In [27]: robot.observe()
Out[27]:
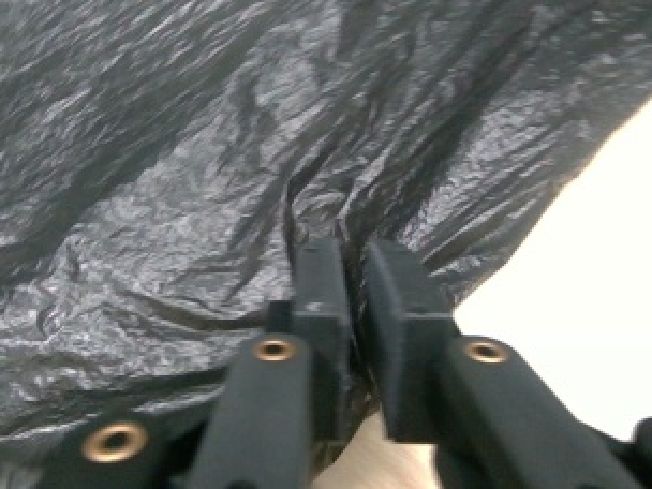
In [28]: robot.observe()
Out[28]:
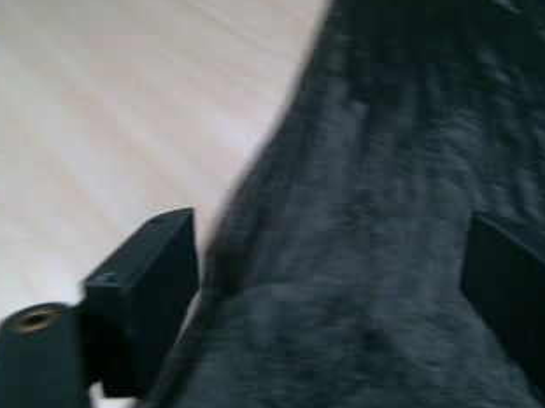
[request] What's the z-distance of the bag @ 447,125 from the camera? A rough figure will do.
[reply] It's 168 millimetres away.
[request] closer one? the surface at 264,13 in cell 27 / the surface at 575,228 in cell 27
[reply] The nearer one is the surface at 575,228 in cell 27.
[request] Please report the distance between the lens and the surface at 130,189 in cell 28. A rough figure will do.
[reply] Its depth is about 160 millimetres.
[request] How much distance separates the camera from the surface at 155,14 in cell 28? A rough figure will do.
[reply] It's 226 millimetres away.
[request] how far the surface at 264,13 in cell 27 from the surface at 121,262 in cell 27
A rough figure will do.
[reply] Just about 109 millimetres.
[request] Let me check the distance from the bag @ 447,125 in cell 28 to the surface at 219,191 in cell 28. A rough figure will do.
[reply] They're about 106 millimetres apart.
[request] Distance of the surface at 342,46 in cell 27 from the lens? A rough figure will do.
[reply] 163 millimetres or so.
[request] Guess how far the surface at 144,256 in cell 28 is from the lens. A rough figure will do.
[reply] 73 millimetres.
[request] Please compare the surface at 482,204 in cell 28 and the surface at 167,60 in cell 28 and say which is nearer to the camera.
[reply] The surface at 482,204 in cell 28, I think.
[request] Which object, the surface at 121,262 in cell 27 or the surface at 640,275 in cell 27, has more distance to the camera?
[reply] the surface at 640,275 in cell 27
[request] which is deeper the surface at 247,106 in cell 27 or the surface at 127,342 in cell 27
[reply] The surface at 247,106 in cell 27 is the farther one.
